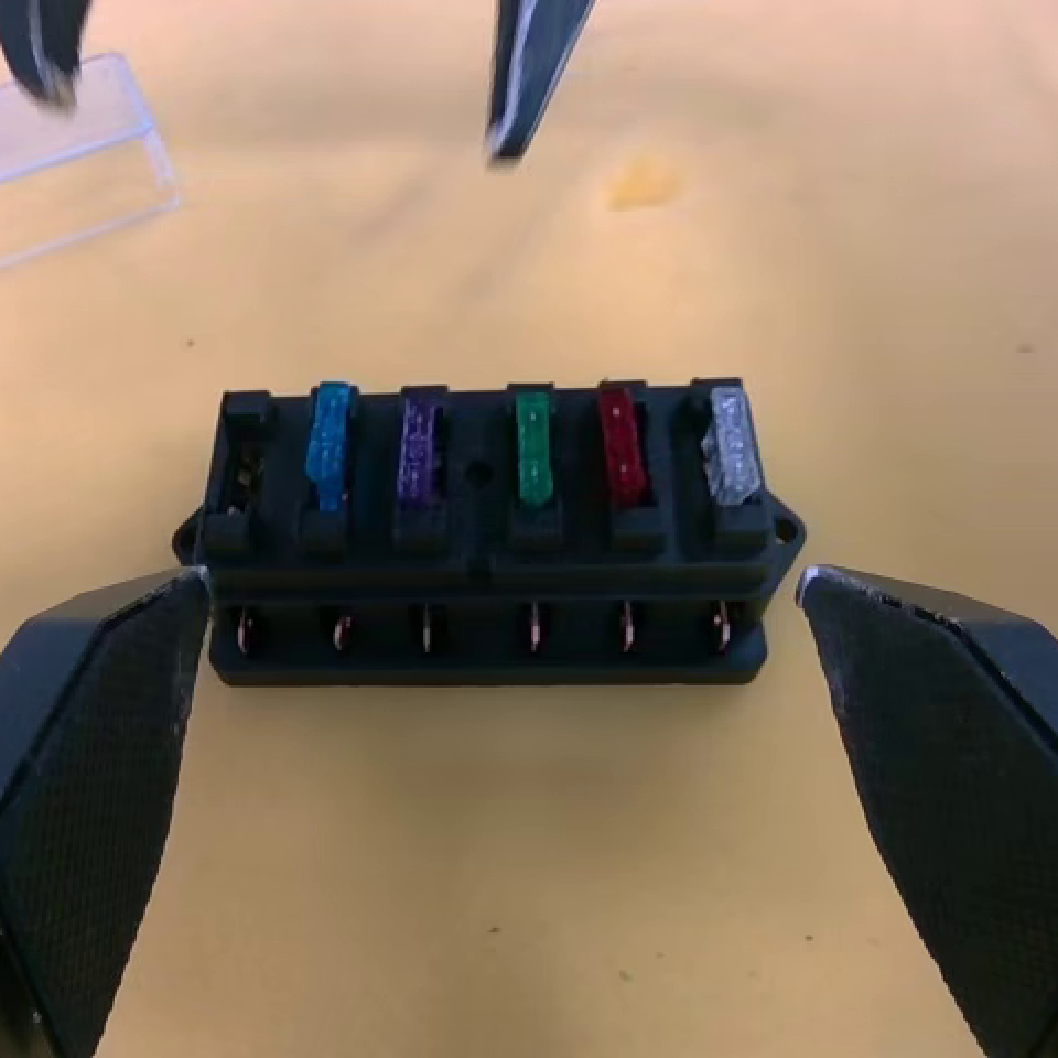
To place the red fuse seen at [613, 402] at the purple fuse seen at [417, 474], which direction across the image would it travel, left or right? left
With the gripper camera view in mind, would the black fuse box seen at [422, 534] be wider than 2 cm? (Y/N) Y.
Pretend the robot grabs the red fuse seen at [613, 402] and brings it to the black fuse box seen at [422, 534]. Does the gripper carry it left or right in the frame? left
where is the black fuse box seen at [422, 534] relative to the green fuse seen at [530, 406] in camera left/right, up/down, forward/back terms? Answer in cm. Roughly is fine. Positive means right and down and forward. [-2, 2, -1]
